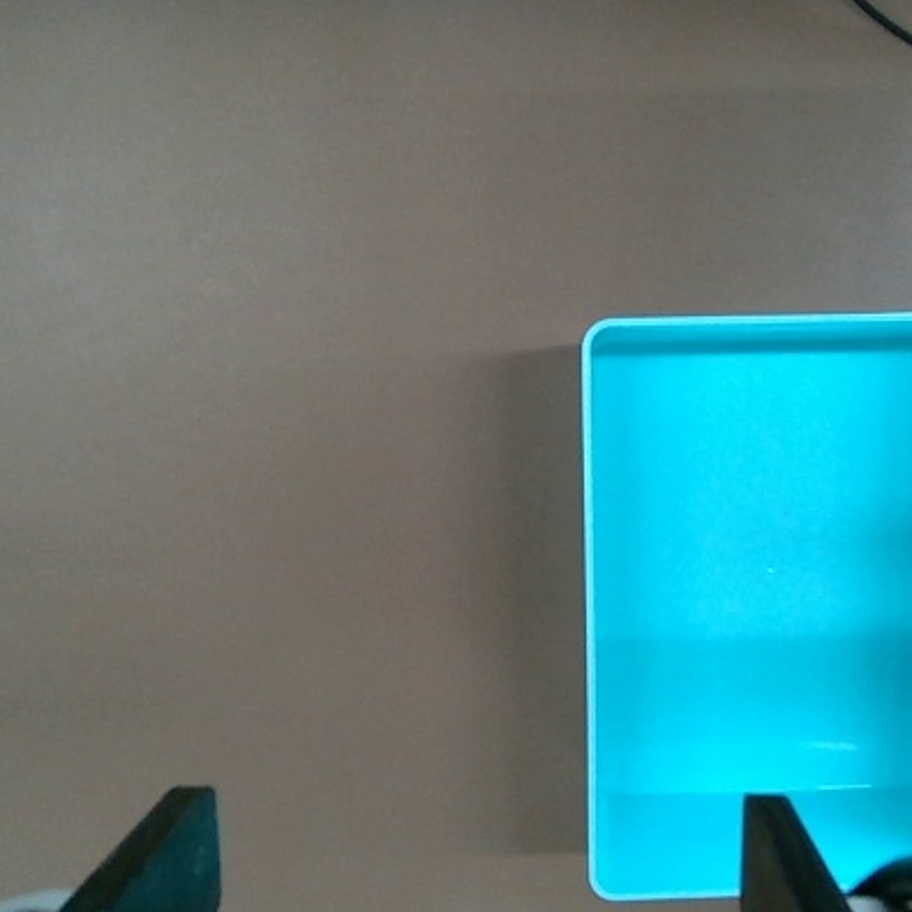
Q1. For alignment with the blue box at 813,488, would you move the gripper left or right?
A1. Right.

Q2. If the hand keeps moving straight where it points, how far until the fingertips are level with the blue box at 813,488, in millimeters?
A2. 401mm.

